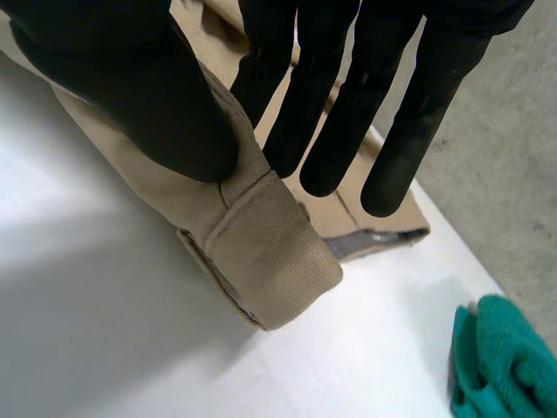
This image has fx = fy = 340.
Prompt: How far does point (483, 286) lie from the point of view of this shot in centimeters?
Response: Maybe 51.8 centimetres.

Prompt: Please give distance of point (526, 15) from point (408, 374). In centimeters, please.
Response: About 56.7 centimetres.

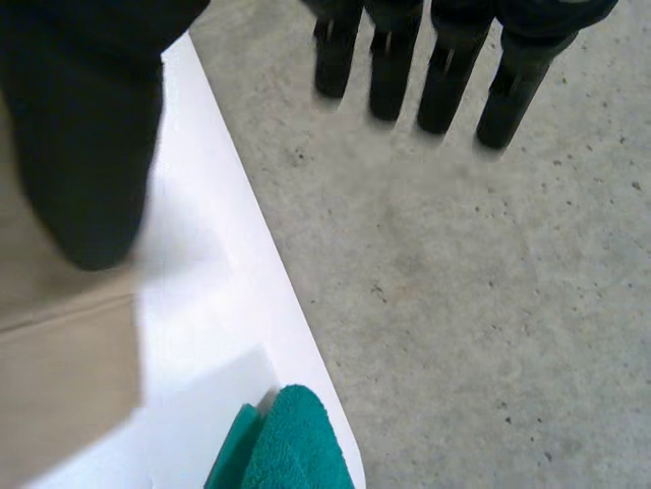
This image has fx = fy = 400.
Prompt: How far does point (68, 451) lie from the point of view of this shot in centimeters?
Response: Maybe 15.5 centimetres.

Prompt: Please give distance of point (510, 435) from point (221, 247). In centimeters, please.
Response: About 46.9 centimetres.

